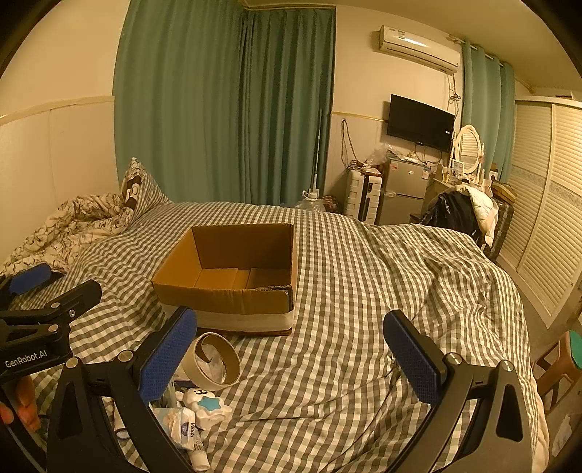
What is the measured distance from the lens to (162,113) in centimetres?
95.4

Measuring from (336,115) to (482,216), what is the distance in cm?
162.7

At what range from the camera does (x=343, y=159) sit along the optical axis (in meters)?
2.10

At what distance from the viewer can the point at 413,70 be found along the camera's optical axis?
58.95 inches

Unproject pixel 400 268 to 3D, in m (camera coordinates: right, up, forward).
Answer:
(0.259, -0.058, 0.484)

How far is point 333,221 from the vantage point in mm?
684

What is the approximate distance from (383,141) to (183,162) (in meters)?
1.80

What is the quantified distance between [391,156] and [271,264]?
179.1cm

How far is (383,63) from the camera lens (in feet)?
5.07

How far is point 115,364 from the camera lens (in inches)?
2.09

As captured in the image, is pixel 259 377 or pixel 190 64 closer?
pixel 259 377

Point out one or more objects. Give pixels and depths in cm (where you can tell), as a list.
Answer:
- blue star (207, 402): 20.7 cm
- small tube (198, 444)

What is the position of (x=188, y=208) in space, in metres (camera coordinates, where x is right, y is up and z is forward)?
(-0.377, 0.132, 0.763)

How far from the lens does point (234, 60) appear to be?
157.7 centimetres

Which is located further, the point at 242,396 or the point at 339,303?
the point at 339,303

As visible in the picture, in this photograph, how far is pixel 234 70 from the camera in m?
1.66

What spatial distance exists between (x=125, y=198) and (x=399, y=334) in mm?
854
